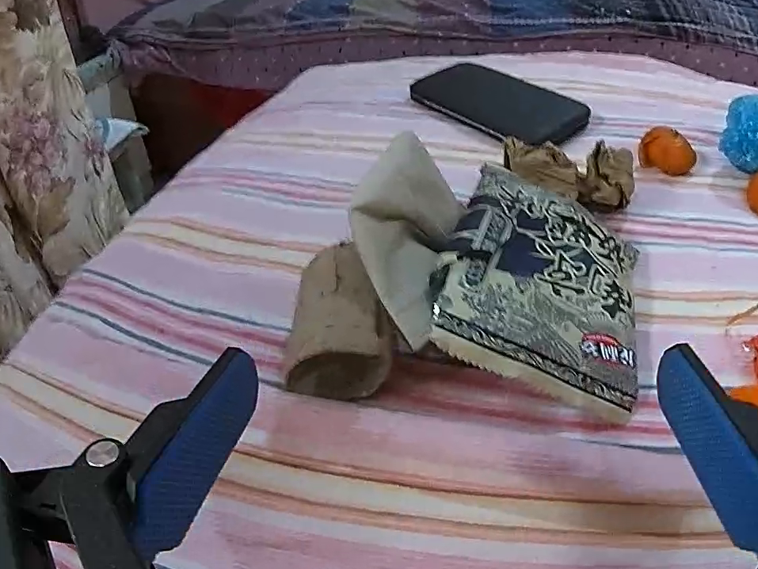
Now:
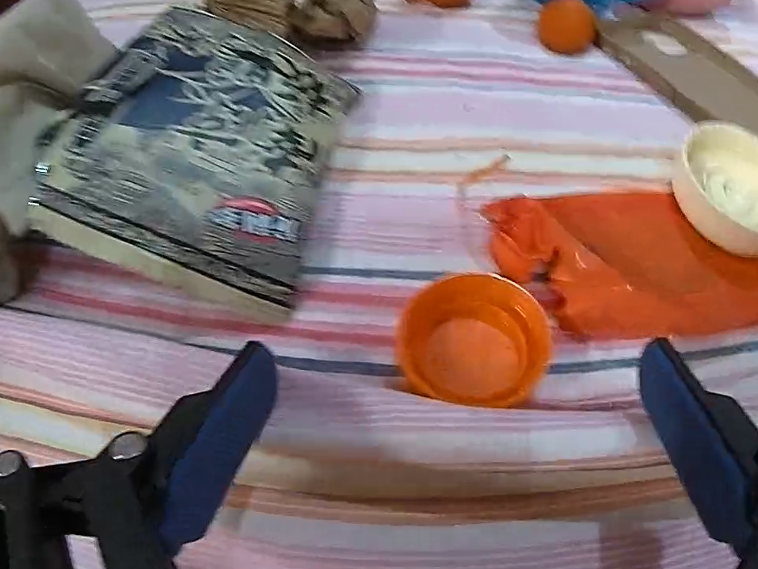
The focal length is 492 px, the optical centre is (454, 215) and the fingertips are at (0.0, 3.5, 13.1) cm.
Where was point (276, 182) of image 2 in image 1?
[614, 323]
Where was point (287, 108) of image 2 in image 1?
[607, 265]
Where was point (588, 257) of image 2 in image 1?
out of view
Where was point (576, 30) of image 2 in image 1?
out of view
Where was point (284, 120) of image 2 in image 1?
[608, 275]
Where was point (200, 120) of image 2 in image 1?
[553, 271]
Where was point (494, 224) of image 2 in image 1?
[757, 352]
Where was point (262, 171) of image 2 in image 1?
[604, 314]
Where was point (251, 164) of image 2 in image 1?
[595, 308]
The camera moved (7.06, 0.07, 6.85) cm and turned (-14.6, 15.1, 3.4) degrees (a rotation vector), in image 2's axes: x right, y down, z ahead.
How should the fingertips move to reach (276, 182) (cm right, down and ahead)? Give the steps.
Match in image 1: (614, 323)
Lens distortion: too large to triangulate
Depth ≈ 14.7 cm
Right of the camera ≈ -5.6 cm
Down from the camera ≈ -1.0 cm
From the fingertips = (right, down, depth) - fingertips = (-5.6, -1.0, 14.7) - (0.0, 3.5, 13.1) = (-5.6, -4.5, 1.6) cm
Between the fingers? no
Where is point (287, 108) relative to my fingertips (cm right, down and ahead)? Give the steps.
Match in image 1: (607, 265)
Lens distortion: too large to triangulate
Depth ≈ 16.4 cm
Right of the camera ≈ -5.9 cm
Down from the camera ≈ -3.8 cm
From the fingertips = (right, down, depth) - fingertips = (-5.9, -3.8, 16.4) - (0.0, 3.5, 13.1) = (-5.9, -7.3, 3.3) cm
Between the fingers? no
